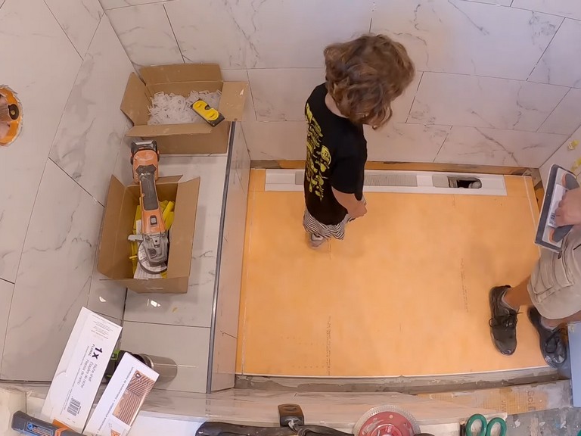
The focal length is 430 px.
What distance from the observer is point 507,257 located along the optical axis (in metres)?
1.94

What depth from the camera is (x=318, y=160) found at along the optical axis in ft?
4.05

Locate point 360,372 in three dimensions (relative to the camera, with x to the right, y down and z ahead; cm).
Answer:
(28, 63, 177)

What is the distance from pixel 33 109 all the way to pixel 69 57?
0.72 ft

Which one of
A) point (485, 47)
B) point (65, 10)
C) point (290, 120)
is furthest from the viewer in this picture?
point (290, 120)

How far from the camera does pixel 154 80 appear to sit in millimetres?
1599

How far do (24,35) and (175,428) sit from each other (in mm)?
970

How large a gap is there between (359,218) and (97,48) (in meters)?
1.23

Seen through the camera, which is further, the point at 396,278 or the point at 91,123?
the point at 396,278

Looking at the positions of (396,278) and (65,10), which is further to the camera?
(396,278)

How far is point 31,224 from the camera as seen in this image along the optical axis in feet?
3.55

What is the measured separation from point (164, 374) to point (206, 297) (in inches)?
10.7

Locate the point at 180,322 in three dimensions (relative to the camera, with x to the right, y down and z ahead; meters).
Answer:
(-0.36, 0.35, 1.44)

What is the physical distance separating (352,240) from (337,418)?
113 centimetres

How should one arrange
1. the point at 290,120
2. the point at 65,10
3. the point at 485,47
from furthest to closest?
the point at 290,120 > the point at 485,47 > the point at 65,10

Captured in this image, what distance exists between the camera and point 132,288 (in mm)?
1369

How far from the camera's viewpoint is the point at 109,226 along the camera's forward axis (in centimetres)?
136

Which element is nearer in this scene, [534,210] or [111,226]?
[111,226]

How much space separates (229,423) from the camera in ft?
2.72

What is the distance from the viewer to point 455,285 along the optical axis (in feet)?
6.19

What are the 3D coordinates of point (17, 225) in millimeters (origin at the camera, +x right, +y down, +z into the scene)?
(-651, 17, 1035)

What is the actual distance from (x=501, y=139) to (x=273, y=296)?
1.19 metres

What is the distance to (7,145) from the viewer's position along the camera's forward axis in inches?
39.5
